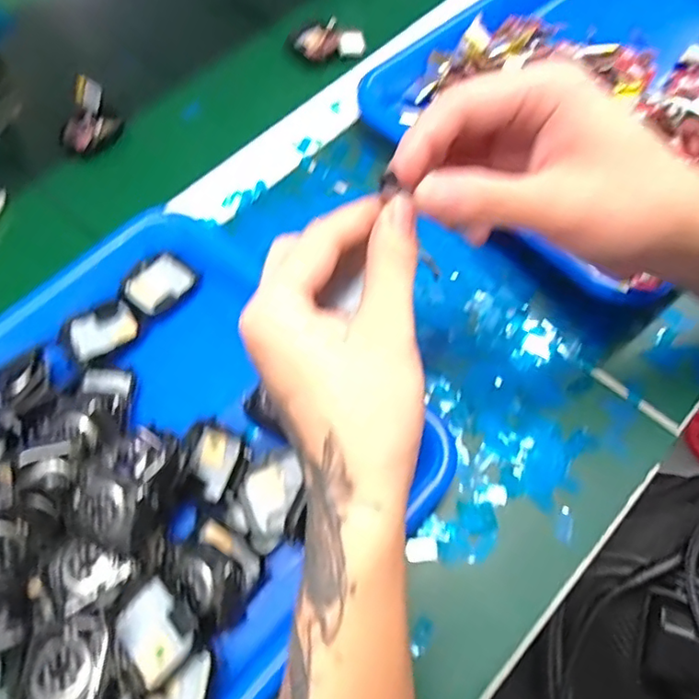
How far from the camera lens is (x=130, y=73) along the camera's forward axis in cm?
227.1

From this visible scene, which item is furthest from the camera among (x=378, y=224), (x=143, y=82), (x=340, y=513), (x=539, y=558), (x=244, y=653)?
(x=143, y=82)

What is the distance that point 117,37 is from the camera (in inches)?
84.83

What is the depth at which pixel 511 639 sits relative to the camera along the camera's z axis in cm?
28.0

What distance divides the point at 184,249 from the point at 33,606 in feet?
0.700

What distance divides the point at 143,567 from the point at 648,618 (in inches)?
10.79

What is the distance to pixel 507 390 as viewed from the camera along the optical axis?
0.334m

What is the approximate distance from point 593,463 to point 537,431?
3.3 centimetres

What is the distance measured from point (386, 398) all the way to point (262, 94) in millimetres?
340

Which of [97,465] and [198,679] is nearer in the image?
[198,679]

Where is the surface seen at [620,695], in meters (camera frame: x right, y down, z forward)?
(0.162, 0.208, 0.352)

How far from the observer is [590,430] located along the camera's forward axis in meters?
0.323

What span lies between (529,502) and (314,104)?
32.4 cm

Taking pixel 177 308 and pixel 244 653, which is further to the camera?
pixel 177 308

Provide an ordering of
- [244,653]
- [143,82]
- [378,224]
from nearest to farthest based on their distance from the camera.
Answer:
[378,224] → [244,653] → [143,82]

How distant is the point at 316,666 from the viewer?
0.663 feet

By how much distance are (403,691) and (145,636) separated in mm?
124

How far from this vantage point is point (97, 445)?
301mm

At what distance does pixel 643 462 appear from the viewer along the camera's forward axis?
1.034 feet

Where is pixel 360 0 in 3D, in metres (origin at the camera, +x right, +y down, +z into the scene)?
(0.026, -0.792, 1.292)

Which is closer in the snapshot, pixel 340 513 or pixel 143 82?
pixel 340 513

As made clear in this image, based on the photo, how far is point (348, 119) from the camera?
1.381 feet

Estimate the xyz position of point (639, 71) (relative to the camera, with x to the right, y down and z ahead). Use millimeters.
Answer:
(185, -178, 370)
